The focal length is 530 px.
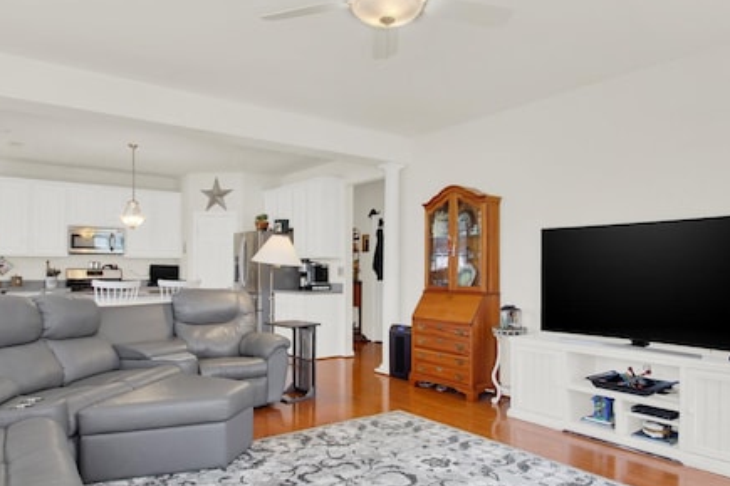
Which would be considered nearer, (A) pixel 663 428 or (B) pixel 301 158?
(A) pixel 663 428

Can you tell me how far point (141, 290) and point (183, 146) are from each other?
206cm

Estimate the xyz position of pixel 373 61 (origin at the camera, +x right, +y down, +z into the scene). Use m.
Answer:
(0.07, -1.27, 3.79)

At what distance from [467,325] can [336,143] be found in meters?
2.22

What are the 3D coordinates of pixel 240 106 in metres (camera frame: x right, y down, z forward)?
(-1.07, -1.19, 4.76)

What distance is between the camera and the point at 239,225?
845 cm

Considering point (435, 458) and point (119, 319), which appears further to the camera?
point (119, 319)

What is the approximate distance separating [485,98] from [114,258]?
6.75m

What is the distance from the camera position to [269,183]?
28.5 feet

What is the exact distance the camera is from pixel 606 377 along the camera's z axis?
12.0 feet

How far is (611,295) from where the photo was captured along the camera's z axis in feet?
12.1

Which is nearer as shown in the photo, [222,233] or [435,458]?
[435,458]

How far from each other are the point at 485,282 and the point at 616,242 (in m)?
1.37

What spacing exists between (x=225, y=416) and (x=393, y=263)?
317 centimetres

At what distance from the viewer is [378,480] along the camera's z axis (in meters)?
2.87

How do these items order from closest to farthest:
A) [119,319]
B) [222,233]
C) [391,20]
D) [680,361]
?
[391,20] → [680,361] → [119,319] → [222,233]

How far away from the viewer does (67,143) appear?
684 centimetres

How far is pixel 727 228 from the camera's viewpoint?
309 cm

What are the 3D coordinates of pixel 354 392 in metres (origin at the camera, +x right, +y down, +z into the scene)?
(-0.09, 1.42, 4.94)

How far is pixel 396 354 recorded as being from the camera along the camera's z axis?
5559 millimetres

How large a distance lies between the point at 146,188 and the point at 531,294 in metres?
6.91

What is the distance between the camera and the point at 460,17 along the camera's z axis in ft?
8.56

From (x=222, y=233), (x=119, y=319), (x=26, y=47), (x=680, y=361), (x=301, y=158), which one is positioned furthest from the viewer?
(x=222, y=233)
